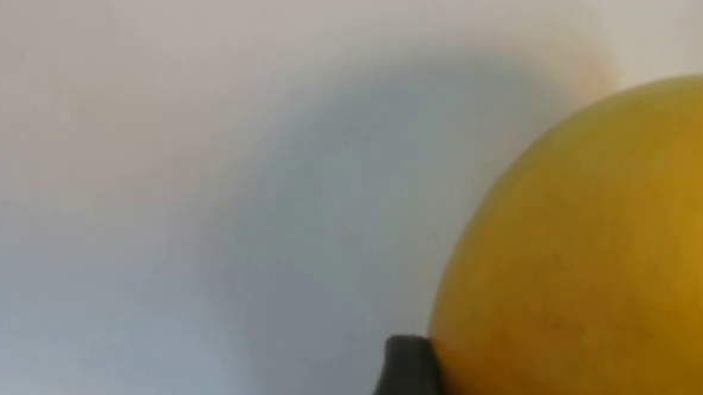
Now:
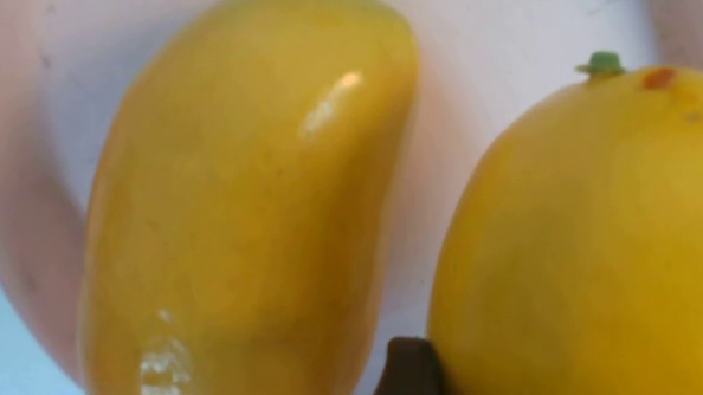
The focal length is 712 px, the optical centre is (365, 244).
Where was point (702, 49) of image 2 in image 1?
out of view
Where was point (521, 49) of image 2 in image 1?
out of view
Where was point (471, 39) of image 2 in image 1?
out of view
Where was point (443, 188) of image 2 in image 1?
out of view
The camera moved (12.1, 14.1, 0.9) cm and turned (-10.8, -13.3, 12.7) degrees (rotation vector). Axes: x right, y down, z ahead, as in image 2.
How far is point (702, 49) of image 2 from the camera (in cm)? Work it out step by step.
Match in image 1: out of view, so can't triangulate
Depth by eye ≈ 15.3 cm
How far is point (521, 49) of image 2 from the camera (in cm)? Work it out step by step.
Match in image 1: out of view, so can't triangulate
Depth by eye ≈ 16.0 cm
